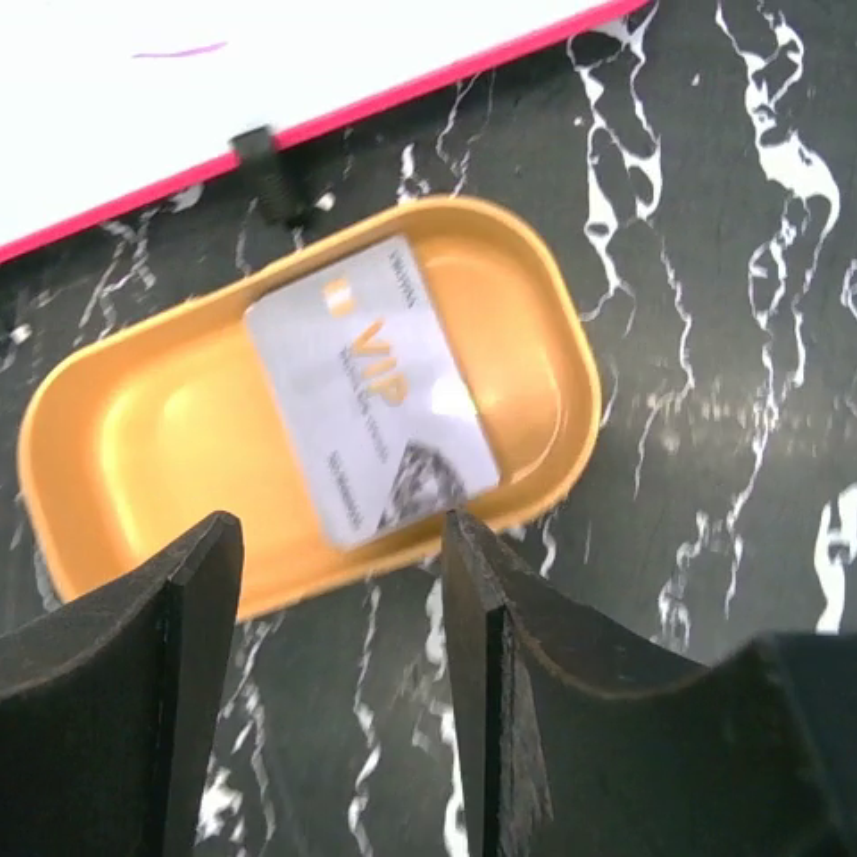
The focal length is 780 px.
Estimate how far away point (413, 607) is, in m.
0.278
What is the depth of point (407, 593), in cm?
27.8
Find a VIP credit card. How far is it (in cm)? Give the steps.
Pixel: (372, 393)
Opposite edges: (321, 270), (418, 518)
Apparent span = √((418 − 321)² + (518 − 270)²) = 266 px
Actual span ≈ 8.6 cm
Distance from the camera = focal length × actual span ÷ apparent span = 780 × 8.6 ÷ 266 = 25.2 cm
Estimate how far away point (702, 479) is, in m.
0.255
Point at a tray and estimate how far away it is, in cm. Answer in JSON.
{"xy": [150, 441], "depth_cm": 29.4}
